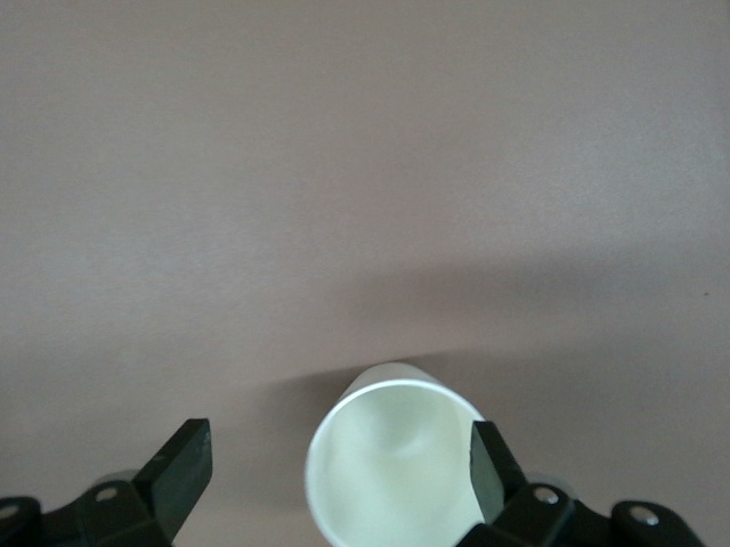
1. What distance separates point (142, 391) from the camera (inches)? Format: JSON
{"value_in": 9.9}
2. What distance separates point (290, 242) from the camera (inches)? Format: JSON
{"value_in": 10.0}
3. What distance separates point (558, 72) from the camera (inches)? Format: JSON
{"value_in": 10.1}
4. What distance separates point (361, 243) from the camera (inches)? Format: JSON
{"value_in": 10.0}
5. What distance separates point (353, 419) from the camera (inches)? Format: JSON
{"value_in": 9.9}
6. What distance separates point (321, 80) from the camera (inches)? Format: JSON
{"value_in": 9.9}
